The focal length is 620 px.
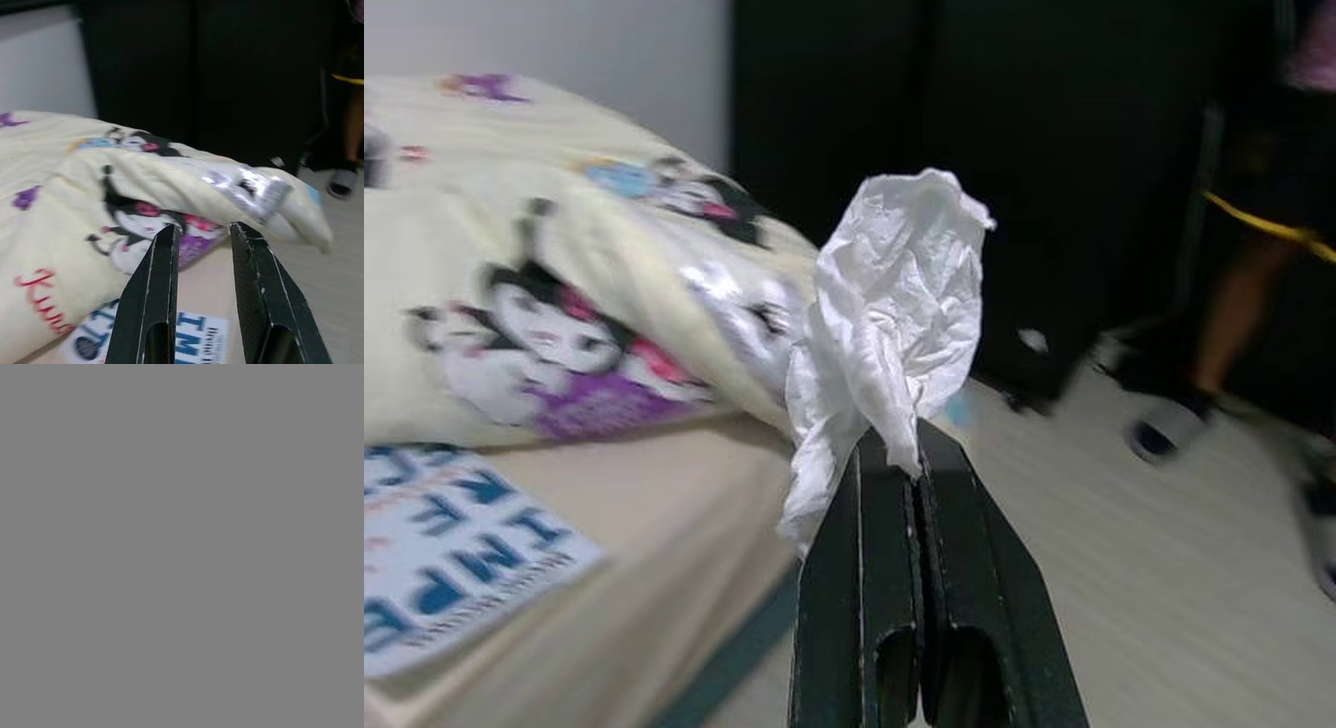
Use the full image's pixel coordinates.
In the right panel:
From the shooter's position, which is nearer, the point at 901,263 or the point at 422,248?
the point at 901,263

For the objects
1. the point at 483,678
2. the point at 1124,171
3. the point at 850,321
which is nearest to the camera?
the point at 850,321

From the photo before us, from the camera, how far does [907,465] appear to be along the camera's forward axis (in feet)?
0.273

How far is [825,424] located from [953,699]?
5.4 centimetres

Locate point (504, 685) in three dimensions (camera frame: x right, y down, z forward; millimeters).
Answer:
(-240, 229, 431)

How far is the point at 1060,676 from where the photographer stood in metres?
0.062

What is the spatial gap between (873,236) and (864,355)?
3.1cm

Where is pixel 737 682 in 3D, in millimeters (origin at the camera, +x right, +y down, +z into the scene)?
(-158, 464, 878)

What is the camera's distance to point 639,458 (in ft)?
1.813

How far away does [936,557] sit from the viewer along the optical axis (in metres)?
0.071

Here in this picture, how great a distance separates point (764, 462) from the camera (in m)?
0.587

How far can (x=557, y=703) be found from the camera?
474 millimetres

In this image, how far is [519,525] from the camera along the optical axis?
47.7cm

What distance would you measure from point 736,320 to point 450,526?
263 millimetres

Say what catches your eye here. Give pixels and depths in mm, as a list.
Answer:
- crumpled white tissue (889, 311): 119 mm

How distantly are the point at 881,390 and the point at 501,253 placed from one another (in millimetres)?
587

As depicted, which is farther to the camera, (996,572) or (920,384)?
(920,384)

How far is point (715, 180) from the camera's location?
2.920ft
